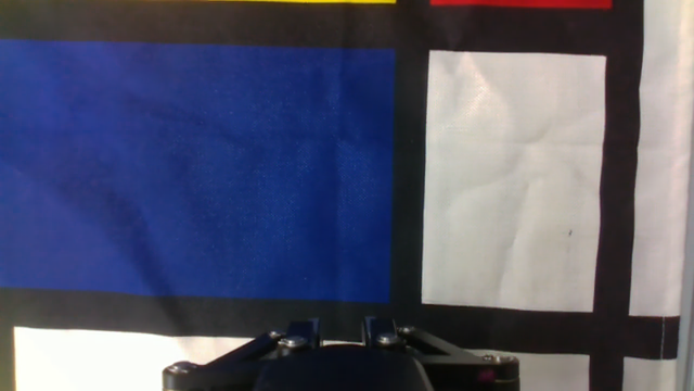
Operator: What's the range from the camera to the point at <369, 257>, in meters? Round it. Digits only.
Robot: 0.28
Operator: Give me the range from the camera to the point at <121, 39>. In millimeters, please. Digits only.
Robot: 281
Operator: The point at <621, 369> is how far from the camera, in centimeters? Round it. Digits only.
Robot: 28
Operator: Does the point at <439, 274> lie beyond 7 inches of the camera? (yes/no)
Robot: Yes.
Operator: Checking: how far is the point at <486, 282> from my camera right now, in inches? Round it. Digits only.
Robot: 11
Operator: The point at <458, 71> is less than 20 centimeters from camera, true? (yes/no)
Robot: No.
